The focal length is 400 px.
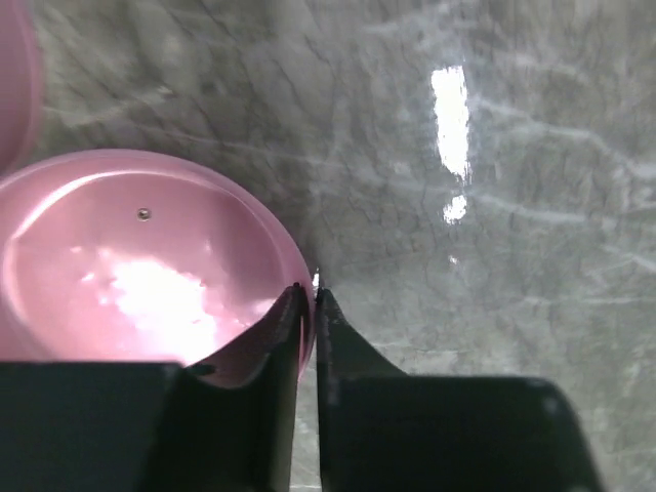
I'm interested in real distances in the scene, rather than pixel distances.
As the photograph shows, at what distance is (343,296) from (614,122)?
0.109 metres

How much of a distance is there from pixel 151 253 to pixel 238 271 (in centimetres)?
3.2

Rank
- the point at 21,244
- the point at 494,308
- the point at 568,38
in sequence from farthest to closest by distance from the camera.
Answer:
the point at 494,308, the point at 21,244, the point at 568,38

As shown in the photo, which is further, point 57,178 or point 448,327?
point 448,327

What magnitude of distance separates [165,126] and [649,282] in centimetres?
18.8

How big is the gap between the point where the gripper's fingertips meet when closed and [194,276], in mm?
44

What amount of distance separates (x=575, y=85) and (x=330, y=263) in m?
0.098

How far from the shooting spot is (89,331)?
0.513ft

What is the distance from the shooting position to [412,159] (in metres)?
0.133

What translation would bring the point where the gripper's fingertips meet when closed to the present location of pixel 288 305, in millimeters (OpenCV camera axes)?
(-6, 0, -28)

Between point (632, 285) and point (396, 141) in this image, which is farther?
point (632, 285)

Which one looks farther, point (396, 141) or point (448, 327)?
point (448, 327)

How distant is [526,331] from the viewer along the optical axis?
0.549 ft

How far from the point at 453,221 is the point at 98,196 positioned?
12.3 cm

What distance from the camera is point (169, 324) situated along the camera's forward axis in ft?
0.518

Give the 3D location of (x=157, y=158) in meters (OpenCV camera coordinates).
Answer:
(-0.055, -0.030, 0.131)

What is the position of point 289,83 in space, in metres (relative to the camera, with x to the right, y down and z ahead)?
(-0.011, -0.050, 0.122)

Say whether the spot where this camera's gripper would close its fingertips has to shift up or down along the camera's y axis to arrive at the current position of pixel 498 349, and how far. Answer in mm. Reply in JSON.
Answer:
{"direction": "down", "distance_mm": 25}

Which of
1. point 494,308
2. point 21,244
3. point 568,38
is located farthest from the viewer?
point 494,308

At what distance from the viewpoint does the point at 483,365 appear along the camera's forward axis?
0.578 feet

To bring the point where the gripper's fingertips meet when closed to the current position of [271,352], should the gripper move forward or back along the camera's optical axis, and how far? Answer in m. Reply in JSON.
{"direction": "back", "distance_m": 0.063}

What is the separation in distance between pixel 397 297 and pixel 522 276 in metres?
0.049

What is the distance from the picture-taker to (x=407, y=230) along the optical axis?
0.145 metres

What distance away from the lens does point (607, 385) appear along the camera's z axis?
182 mm

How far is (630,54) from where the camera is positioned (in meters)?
0.118

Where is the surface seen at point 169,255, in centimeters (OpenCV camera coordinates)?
(-5.7, 0.3, 14.5)

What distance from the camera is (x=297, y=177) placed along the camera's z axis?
0.136 metres
